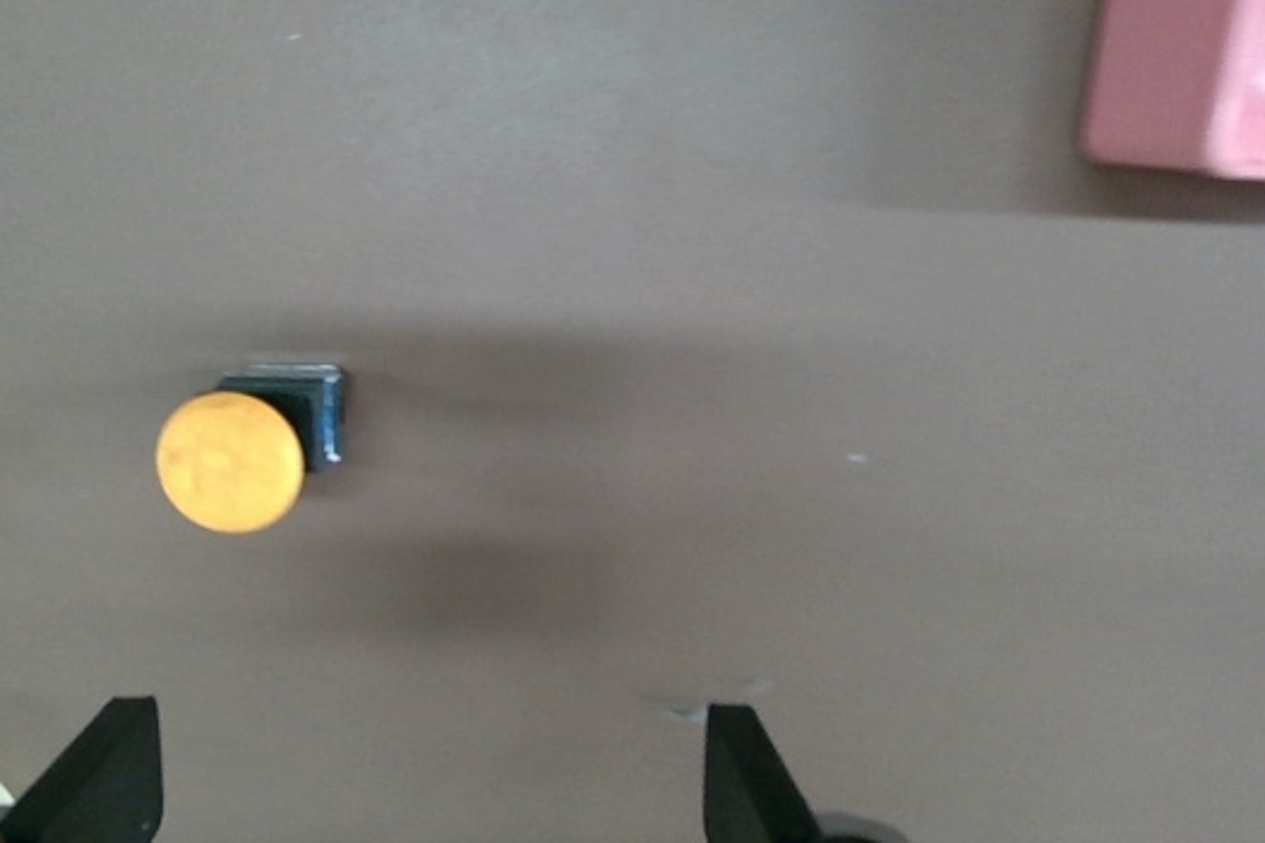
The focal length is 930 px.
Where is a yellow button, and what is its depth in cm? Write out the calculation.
Location: (226, 452)
Edges: (157, 462), (303, 462)
Span in pixels = 303 - 157 = 146 px
Actual span ≈ 4.0 cm
Distance from the camera = focal length · actual span / span in pixels = 930 · 4.0 / 146 = 25.5 cm
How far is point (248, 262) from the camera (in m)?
0.315
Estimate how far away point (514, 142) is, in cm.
30.6
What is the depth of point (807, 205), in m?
0.309
